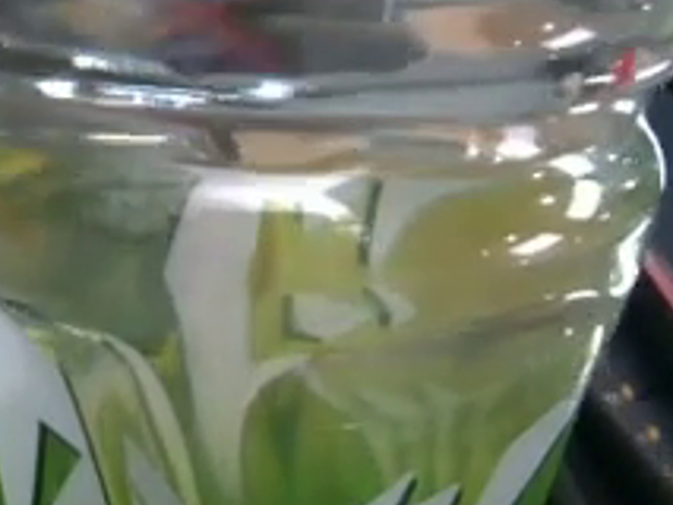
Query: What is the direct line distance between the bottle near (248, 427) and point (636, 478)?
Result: 4.3 cm
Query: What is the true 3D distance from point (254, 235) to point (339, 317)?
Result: 0.9 cm
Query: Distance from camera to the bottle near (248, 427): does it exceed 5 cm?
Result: Yes
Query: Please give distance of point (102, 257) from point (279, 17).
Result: 2.0 cm
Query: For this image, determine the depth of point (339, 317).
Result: 7.3 cm
